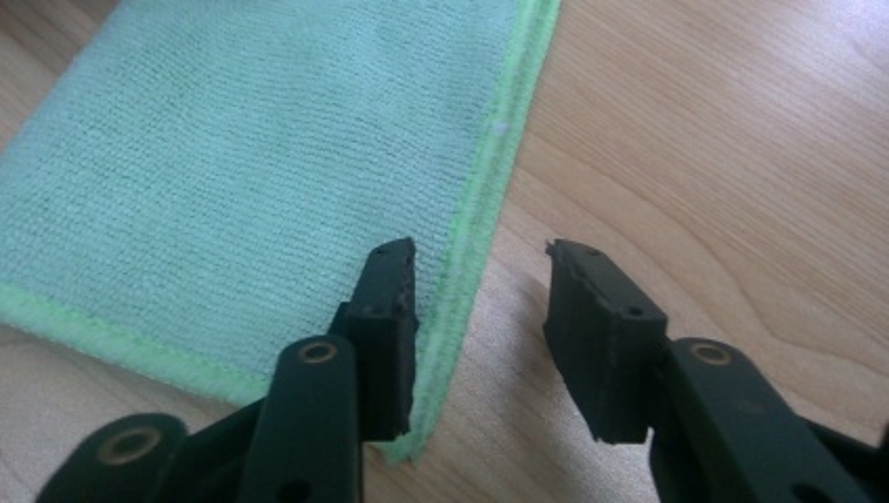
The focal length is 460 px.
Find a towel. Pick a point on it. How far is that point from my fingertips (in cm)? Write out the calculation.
Where the fingertips would meet: at (479, 277), depth: about 11.2 cm
Towel: at (267, 135), depth: about 11.7 cm
Forward = object depth - fingertip depth = 11.7 - 11.2 = 0.5 cm
Right of the fingertips: about -5.4 cm
Down from the fingertips: about -3.6 cm
Distance = sqrt(forward^2 + right^2 + down^2) = sqrt(0.5^2 + (-5.4)^2 + (-3.6)^2) = 6.5 cm
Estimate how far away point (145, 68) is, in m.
0.125
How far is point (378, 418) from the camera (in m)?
0.072
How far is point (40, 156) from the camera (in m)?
0.109
